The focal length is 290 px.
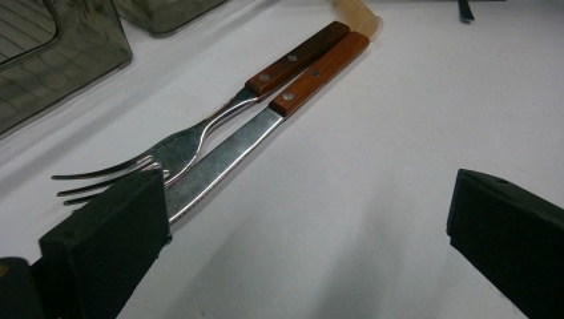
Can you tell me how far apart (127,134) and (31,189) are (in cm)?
4.6

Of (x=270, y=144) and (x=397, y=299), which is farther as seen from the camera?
(x=270, y=144)

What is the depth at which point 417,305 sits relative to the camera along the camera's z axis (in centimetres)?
11.1

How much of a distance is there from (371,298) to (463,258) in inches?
1.84

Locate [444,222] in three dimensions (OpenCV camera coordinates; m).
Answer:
(0.076, 0.030, 0.133)

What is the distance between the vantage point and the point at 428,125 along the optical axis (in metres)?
0.169

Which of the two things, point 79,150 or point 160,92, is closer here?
point 79,150

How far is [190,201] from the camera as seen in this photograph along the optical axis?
12.7 centimetres

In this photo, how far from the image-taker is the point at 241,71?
0.607 ft

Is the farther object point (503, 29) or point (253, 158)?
point (503, 29)

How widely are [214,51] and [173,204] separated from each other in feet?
0.382

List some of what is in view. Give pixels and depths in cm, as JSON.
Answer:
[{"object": "knife", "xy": [266, 126], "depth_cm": 15.4}, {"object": "fork", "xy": [201, 137], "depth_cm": 14.8}]

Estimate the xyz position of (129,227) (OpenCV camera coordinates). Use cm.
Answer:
(-3.6, 1.7, 6.9)

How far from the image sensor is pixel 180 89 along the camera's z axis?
6.74 inches

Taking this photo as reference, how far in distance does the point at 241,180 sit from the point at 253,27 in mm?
134

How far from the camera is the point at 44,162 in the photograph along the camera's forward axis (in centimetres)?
13.6

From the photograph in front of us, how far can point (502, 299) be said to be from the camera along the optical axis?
0.115 meters

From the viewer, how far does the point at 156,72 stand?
0.586 feet
